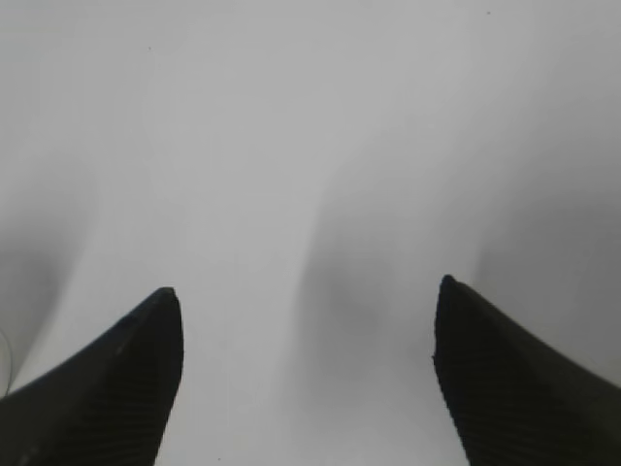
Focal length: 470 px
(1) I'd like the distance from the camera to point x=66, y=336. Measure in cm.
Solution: 21.5
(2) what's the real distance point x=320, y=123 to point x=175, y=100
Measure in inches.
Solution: 3.4
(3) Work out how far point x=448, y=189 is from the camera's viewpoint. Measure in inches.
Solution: 7.4
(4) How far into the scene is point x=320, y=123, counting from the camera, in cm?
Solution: 22.0
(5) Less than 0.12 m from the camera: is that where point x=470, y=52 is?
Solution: no
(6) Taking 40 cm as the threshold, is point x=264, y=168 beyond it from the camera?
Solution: no
